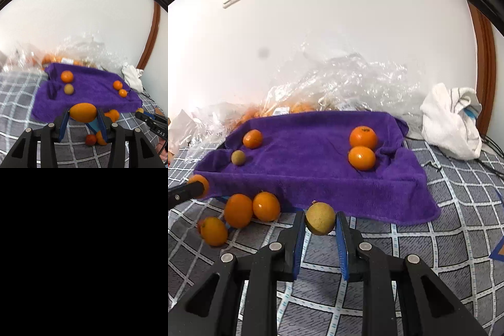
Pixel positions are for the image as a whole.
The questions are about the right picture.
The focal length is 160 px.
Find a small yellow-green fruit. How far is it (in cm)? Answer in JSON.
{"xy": [320, 218], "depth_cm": 10.9}
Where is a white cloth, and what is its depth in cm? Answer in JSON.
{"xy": [451, 121], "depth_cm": 18.1}
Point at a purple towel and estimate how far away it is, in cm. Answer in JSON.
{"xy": [306, 165], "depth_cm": 23.4}
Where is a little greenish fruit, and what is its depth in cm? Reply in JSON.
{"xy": [238, 157], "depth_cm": 25.1}
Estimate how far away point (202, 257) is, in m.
0.13
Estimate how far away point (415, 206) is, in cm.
13.3
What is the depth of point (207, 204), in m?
0.20
